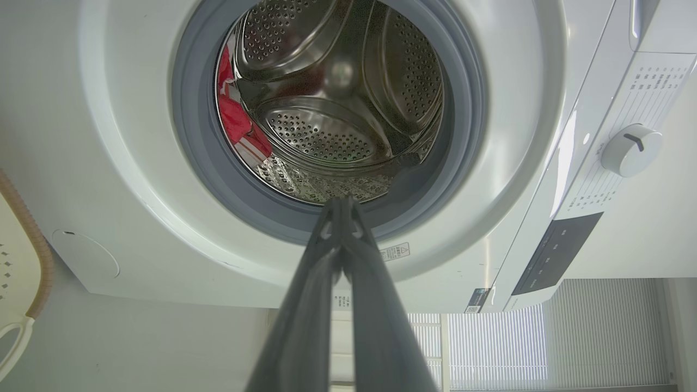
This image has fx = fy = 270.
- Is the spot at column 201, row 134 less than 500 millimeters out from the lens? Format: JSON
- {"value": true}
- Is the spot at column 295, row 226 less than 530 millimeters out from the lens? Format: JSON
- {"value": true}
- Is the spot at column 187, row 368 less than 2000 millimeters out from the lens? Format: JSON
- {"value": true}
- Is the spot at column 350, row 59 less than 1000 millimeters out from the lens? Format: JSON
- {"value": true}
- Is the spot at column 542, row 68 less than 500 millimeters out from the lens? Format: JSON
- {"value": true}
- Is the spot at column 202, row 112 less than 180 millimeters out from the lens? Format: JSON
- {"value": false}
